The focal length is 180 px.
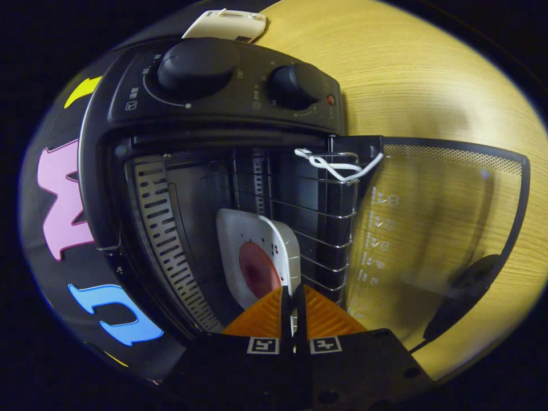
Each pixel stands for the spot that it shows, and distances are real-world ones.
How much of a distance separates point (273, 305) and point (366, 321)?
169mm

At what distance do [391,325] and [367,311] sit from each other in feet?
0.15

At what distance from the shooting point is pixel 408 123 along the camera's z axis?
0.371ft

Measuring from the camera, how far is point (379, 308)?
0.16 meters

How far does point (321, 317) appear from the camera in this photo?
8.9 centimetres

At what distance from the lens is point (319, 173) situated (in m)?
0.14

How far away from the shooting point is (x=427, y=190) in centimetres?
11.0

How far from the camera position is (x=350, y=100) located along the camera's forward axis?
146 millimetres

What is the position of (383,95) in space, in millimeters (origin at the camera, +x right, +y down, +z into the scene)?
(100, -122, 120)

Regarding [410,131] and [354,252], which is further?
[354,252]

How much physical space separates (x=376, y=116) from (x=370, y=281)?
0.641 feet

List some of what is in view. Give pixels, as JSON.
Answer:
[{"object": "black toaster oven", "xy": [221, 108]}, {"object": "white cord", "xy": [337, 169]}, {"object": "wooden table", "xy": [410, 74]}, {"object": "wire rack", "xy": [324, 228]}, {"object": "white plate", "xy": [244, 228]}]

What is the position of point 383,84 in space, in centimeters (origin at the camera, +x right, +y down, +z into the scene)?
(10.0, -13.8, 11.4)

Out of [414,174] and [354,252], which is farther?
[354,252]

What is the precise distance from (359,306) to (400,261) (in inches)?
3.80

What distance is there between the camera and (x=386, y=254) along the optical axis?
148mm

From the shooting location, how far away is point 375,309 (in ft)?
0.53
